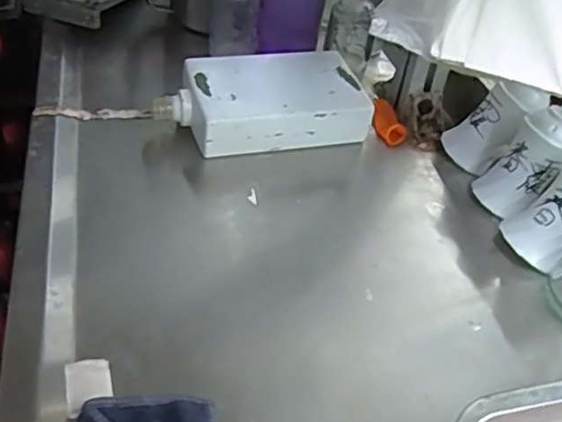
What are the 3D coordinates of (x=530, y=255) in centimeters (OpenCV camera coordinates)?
(20.6, 3.7, 51.4)

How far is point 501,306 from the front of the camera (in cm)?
54.3

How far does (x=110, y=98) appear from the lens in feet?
2.312

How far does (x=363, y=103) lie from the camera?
1.985 ft

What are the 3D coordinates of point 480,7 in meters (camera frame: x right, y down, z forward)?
(0.140, -0.142, 0.425)

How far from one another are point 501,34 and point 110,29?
47.6cm

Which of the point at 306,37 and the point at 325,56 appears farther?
the point at 306,37

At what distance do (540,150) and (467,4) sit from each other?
0.591 ft

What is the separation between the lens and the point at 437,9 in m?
0.425

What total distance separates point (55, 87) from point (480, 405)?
0.509m

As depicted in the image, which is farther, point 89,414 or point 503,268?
point 503,268

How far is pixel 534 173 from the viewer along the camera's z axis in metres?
0.546

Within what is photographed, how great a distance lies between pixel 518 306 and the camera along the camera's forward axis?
532 millimetres

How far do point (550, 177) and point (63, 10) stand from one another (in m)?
0.558

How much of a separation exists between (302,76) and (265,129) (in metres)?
0.077

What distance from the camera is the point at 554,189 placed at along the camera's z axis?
51.4cm

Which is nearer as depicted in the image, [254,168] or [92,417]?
[92,417]

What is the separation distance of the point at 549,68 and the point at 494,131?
149 millimetres

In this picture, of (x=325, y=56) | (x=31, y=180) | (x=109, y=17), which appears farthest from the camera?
(x=109, y=17)

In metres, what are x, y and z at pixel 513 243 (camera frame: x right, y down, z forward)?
(0.194, 0.027, 0.518)

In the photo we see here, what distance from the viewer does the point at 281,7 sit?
712 mm

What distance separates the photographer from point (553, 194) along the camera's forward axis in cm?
51.3

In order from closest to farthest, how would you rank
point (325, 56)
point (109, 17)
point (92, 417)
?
point (92, 417) → point (325, 56) → point (109, 17)
